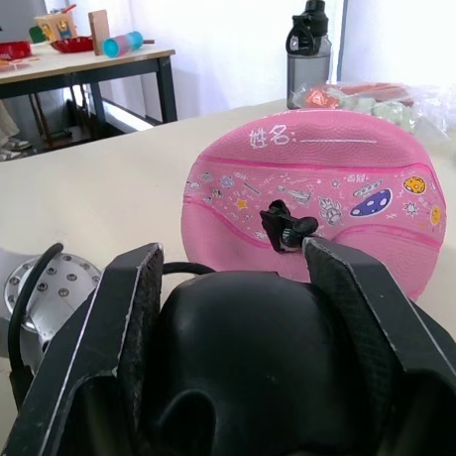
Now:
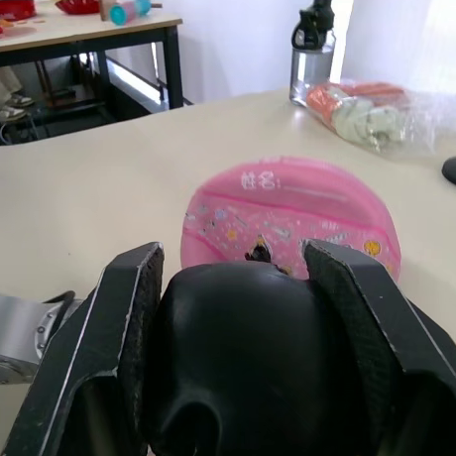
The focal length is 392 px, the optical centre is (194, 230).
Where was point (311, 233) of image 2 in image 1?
[335, 191]
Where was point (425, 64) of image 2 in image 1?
[424, 62]
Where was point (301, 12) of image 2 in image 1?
[294, 17]
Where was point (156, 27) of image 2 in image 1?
[149, 58]
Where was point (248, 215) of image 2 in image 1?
[259, 180]
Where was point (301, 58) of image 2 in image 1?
[297, 64]
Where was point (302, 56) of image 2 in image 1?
[298, 61]
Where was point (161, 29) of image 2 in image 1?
[154, 59]
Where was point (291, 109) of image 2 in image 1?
hidden
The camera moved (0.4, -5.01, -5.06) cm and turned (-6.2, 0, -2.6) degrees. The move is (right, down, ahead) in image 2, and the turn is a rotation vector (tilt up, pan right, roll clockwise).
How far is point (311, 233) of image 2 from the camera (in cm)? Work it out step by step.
In image 1: (335, 191)
Lens distortion: small
Without the rotation = (335, 191) rotated by (6.2, 0, 2.6) degrees = (340, 154)
Parallax in y = 154 - 233 = -79 px
Pixels from centre = 154 - 230 = -76 px
Depth = (focal length * move down - pixels from centre * move ahead) / parallax = (392 * (-5.01) - (-76) * (-5.06)) / (-79) = (-1963.92 - 384.56) / (-79) = -2348.48 / (-79) = 29.7 cm
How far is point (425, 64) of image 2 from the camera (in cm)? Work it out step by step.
In image 1: (424, 62)
Lens distortion: small
Without the rotation = (424, 62) rotated by (6.2, 0, 2.6) degrees = (445, 21)
Parallax in y = 21 - 64 = -43 px
Pixels from centre = 21 - 230 = -209 px
Depth = (focal length * move down - pixels from centre * move ahead) / parallax = (392 * (-5.01) - (-209) * (-5.06)) / (-43) = (-1963.92 - 1057.54) / (-43) = -3021.46 / (-43) = 70.3 cm
